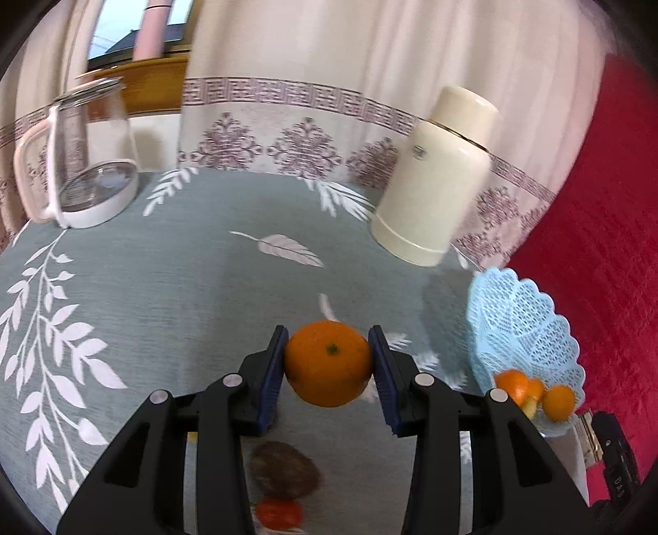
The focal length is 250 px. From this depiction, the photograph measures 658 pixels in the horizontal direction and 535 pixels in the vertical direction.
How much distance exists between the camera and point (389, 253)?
0.34 m

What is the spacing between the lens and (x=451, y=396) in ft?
0.21

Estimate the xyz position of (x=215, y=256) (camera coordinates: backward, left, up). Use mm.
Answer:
(-245, 115, 13)

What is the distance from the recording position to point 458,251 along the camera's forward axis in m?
0.40

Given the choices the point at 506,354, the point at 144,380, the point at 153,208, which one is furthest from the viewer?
the point at 153,208

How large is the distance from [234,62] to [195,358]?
446 mm

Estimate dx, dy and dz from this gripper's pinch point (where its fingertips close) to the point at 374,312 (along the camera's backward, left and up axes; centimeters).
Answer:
(-11.4, -4.7, -0.8)

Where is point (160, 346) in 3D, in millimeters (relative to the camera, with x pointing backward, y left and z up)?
(-159, 129, -60)

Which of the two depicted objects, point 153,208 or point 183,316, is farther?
point 153,208

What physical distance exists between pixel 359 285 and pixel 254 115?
36.8cm

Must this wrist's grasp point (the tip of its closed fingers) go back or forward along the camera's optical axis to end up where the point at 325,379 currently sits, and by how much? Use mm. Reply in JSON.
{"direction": "back", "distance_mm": 39}

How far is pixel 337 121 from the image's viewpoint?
41.5 centimetres

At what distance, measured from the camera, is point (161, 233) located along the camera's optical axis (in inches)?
9.74

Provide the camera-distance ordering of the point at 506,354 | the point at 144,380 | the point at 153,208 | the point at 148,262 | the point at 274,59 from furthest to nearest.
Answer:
the point at 274,59 > the point at 153,208 > the point at 506,354 > the point at 148,262 > the point at 144,380

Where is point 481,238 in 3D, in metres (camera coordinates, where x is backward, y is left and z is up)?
(-0.693, -0.492, 0.099)

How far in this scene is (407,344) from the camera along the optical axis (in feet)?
0.74

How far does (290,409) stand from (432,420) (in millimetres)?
128

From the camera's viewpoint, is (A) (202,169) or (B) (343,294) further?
(A) (202,169)

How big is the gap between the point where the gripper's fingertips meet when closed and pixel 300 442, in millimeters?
84

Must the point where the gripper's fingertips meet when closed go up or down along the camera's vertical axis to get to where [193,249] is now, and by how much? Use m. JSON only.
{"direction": "up", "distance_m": 0.057}

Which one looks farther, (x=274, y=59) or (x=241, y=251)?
(x=274, y=59)

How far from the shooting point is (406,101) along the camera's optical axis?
0.42 m

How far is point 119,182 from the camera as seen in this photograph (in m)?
0.25

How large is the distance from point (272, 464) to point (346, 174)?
494 mm

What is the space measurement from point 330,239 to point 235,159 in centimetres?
28.4

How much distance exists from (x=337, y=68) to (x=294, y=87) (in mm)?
86

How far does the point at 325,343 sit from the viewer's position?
9.8 cm
